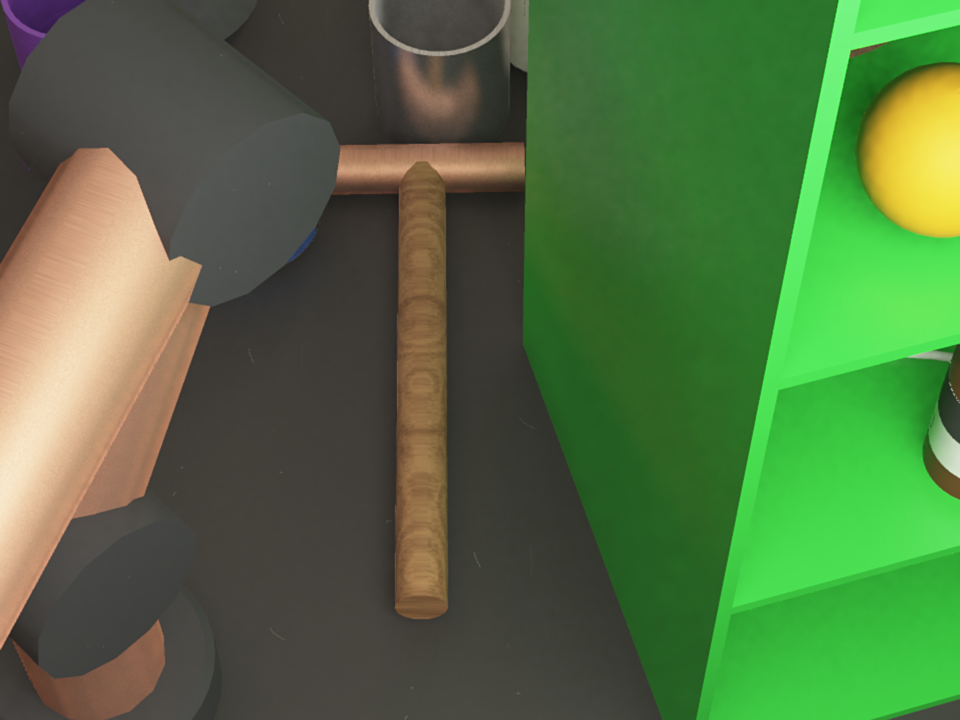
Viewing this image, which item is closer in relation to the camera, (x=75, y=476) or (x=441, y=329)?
(x=75, y=476)

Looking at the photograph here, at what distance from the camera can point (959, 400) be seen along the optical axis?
2.479ft

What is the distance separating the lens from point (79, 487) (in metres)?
0.655

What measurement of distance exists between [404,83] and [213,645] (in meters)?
0.326

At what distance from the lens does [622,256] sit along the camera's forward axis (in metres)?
0.782

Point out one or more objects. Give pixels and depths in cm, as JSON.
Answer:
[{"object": "hammer", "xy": [424, 336], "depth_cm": 101.4}]

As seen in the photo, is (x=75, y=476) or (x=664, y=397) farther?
(x=664, y=397)

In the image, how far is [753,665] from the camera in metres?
0.933

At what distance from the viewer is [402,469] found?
97.5cm

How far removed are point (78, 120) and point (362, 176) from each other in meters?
0.400

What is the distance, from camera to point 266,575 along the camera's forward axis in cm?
96.8

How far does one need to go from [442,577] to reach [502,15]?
320 millimetres

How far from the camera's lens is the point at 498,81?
108.2 cm

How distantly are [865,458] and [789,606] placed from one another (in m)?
0.160

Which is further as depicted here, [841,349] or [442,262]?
[442,262]

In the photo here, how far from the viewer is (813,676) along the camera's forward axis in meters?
0.930

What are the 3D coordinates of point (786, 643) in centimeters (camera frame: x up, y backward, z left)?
(-13.2, -93.9, -14.3)

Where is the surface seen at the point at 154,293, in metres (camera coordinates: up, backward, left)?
(0.022, -0.670, 0.108)
